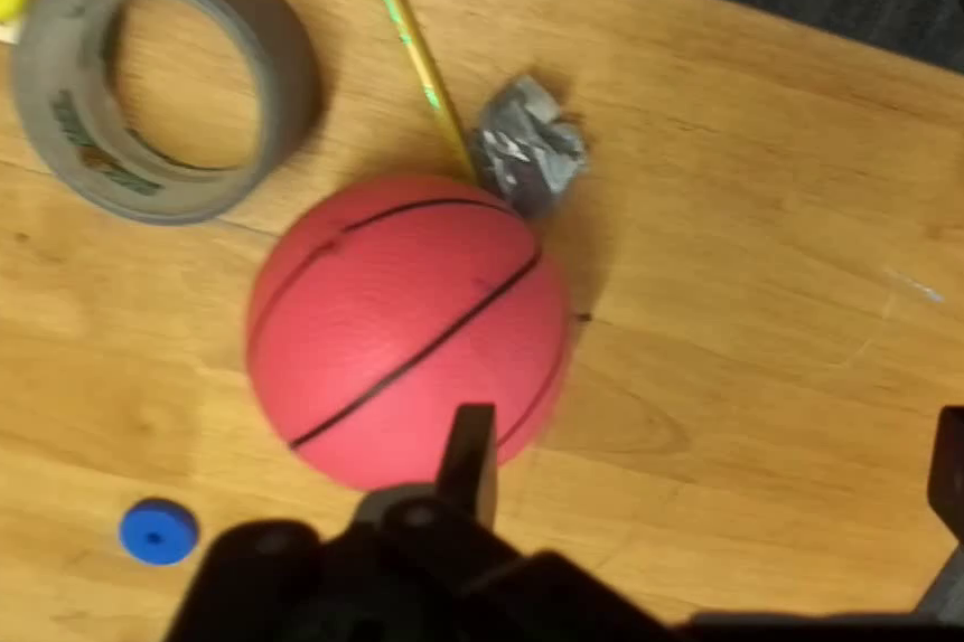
Question: I'm about to grab the blue disc located at (159, 525). How wide is it? In centimeters, please. Reply in plain English.
Answer: I'd put it at 4.0 cm.

Question: What is the direct line distance between the ball located at (408, 318) and the blue disc located at (159, 525)? In centimeters, please. Reply in plain English.
Answer: I get 24.8 cm.

Question: Work out whether the blue disc located at (159, 525) or the pencil located at (432, 83) is the more distant one. Reply in plain English.
Answer: My answer is the blue disc.

